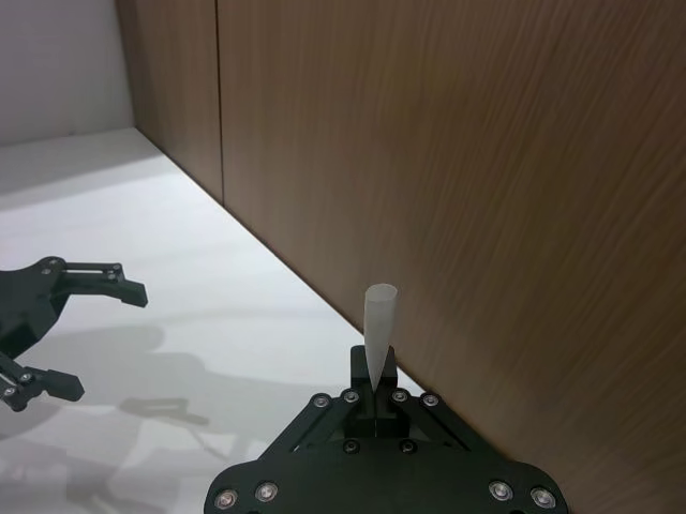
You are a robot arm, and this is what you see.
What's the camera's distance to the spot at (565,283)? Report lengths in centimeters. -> The depth of the spot at (565,283) is 31.7 centimetres.
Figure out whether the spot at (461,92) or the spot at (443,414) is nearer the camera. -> Of the spot at (461,92) and the spot at (443,414), the one nearer the lens is the spot at (443,414).
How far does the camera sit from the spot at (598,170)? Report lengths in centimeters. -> The z-distance from the camera to the spot at (598,170) is 27.2 centimetres.
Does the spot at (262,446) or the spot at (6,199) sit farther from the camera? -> Of the spot at (262,446) and the spot at (6,199), the one sitting further away is the spot at (6,199).
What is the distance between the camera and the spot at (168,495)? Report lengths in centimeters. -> The z-distance from the camera to the spot at (168,495) is 36.4 centimetres.
